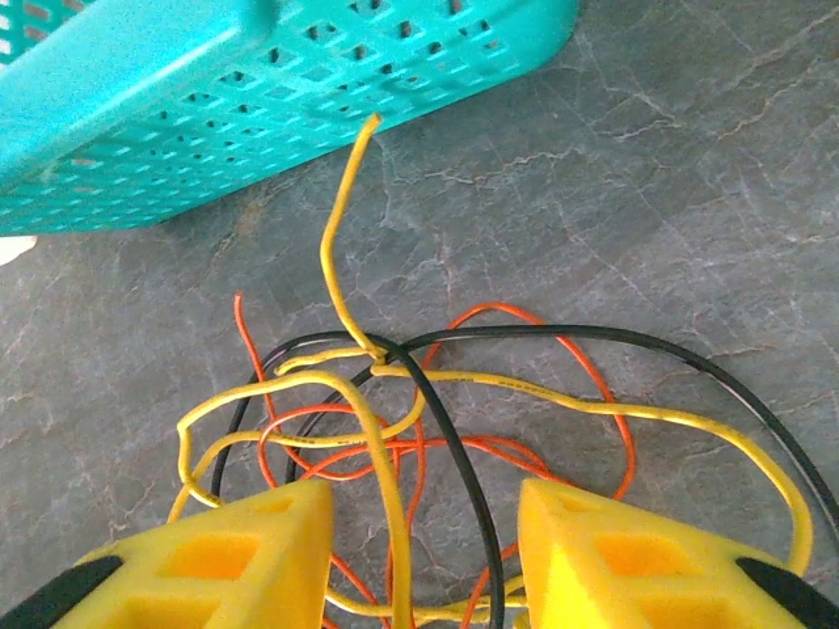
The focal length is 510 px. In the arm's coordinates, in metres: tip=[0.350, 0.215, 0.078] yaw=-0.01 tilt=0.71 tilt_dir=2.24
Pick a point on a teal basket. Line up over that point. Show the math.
Teal basket: at (197, 118)
Spot straight below the gripper: (525, 448)
Gap right in the picture ≈ -0.053 m
Gap up in the picture ≈ 0.079 m
Picture right, in the arm's axes = (cos(yaw), sin(yaw)) = (cos(-0.01), sin(-0.01)) = (1.000, -0.010)
Picture up, in the arm's axes = (-sin(yaw), cos(yaw)) = (0.010, 1.000)
Move = gap right * picture right + gap up * picture up = -0.053 * (1.000, -0.010) + 0.079 * (0.010, 1.000) = (-0.052, 0.080) m
Target = tip + move = (0.350, 0.215) + (-0.052, 0.080) = (0.298, 0.295) m
Length of the move = sqrt((-0.052)^2 + 0.080^2) = 0.095 m
Lined up before the move (within 0.02 m)? 0.095 >= 0.02, so no
